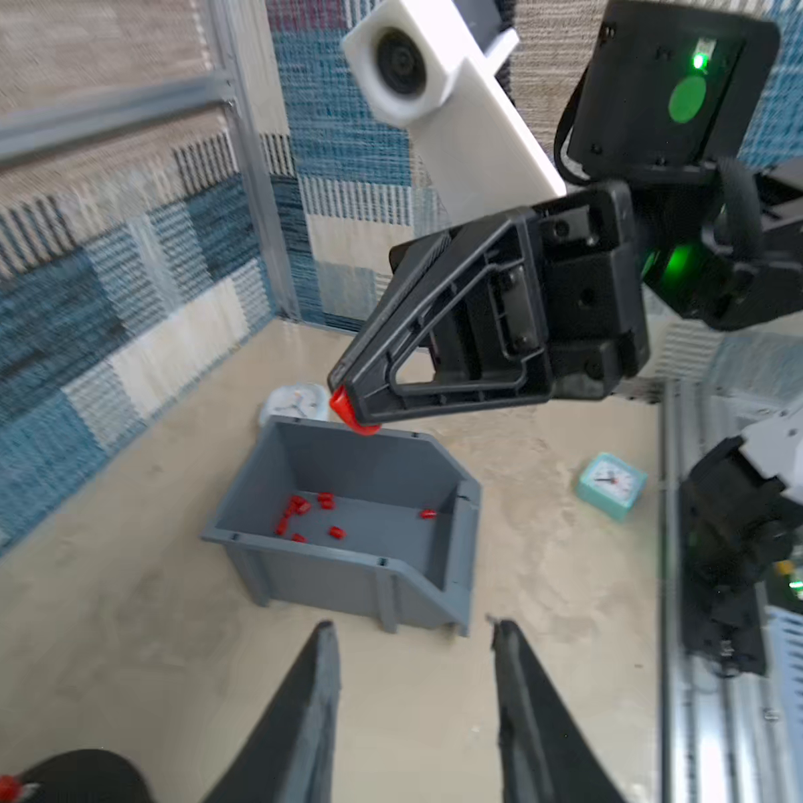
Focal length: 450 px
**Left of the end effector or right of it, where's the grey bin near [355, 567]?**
left

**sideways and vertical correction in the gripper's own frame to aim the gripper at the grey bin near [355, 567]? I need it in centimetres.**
left 6, down 21

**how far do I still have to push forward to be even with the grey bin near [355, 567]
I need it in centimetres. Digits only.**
22

